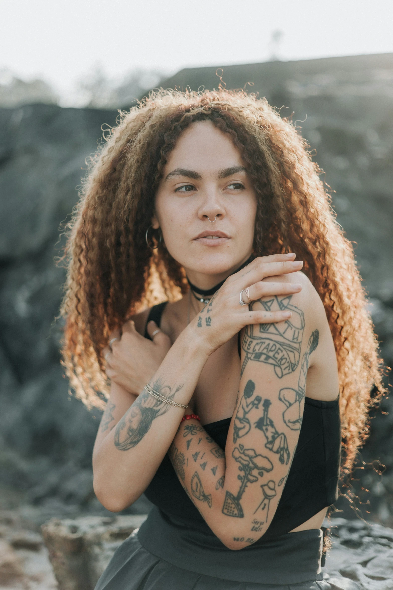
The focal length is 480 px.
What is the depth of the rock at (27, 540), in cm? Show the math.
Opposite edges: (7, 538), (43, 541)
Physical size: about 32.6 cm
Size in pixels = sqrt((43 - 7)^2 + (541 - 538)^2) = 36 px
Distance from the camera = focal length * physical size / size in pixels = 480 * 32.6 / 36 = 434.7 cm
